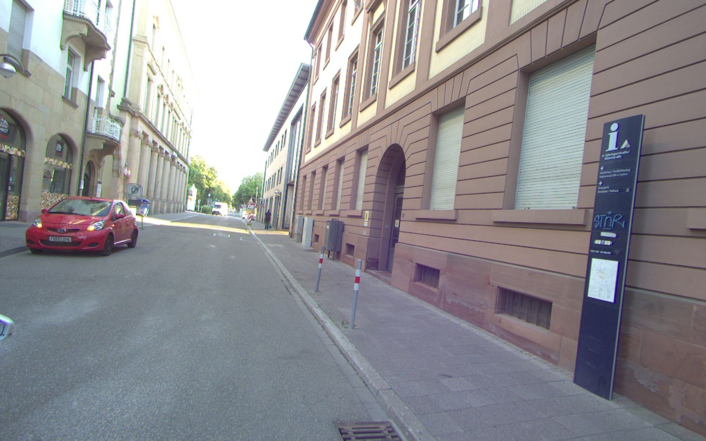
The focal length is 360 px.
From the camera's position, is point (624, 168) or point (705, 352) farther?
point (624, 168)

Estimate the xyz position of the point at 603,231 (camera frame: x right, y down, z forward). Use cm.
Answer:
(271, 1, 396)

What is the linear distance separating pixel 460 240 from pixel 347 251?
6.94 meters

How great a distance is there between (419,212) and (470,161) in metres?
1.87

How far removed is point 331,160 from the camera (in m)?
16.8

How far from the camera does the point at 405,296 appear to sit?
7988 mm

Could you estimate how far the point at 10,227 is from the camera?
11.9 metres

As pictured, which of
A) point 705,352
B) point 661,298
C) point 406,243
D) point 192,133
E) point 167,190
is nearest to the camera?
point 705,352

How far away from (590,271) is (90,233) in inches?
398

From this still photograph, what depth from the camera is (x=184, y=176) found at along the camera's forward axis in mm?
52115

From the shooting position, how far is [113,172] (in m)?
24.8

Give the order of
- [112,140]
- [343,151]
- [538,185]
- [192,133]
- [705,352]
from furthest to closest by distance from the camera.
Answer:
1. [192,133]
2. [112,140]
3. [343,151]
4. [538,185]
5. [705,352]

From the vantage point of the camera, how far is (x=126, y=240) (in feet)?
34.9

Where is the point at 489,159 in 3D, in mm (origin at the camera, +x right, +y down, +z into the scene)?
(2315, -1174, 6237)

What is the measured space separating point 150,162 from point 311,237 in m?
22.7

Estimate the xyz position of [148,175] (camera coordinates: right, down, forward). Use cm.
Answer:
(-1883, -486, 3316)

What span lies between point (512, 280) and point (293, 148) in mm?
27732

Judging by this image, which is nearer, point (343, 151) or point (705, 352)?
point (705, 352)

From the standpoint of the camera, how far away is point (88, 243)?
28.3 ft

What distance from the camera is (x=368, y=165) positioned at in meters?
12.0

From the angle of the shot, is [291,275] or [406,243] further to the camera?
[291,275]

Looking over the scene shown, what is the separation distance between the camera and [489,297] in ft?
19.2

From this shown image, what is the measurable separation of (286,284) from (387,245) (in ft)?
12.5
